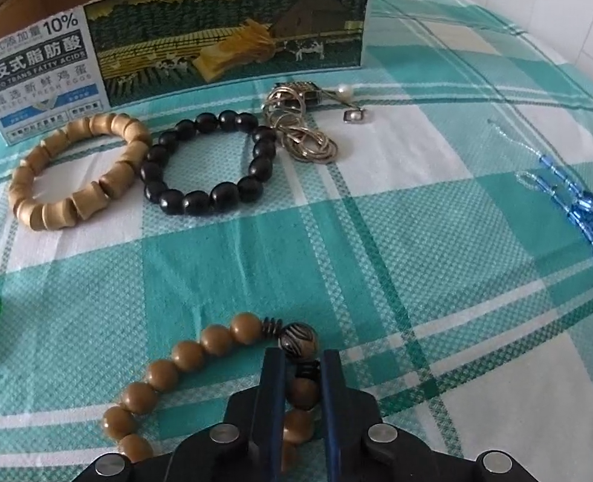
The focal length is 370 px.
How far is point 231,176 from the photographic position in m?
0.179

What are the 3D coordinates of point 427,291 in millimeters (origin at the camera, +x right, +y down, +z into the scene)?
(53, 20, 145)

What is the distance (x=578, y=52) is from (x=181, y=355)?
85.36 inches

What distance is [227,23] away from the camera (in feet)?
0.662

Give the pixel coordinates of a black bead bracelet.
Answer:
(208, 162)

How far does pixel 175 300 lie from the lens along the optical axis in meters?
0.137

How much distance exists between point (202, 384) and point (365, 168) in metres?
0.130

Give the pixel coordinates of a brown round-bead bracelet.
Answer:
(162, 374)

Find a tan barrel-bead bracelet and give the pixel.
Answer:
(78, 170)

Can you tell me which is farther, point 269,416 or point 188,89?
point 188,89

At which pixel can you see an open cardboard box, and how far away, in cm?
[182,29], 19.4 cm

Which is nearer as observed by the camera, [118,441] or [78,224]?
[118,441]

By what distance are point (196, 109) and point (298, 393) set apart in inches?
7.09

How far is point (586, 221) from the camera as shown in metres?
0.172

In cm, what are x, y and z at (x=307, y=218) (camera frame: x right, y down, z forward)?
(0.5, -1.0, 16.5)

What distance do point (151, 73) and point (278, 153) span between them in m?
0.106

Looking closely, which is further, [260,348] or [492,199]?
[492,199]

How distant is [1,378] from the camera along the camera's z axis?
0.109 m

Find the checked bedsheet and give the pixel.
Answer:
(424, 229)

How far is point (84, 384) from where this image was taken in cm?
11.3

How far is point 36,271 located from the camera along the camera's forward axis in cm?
14.1

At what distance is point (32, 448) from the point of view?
95 mm
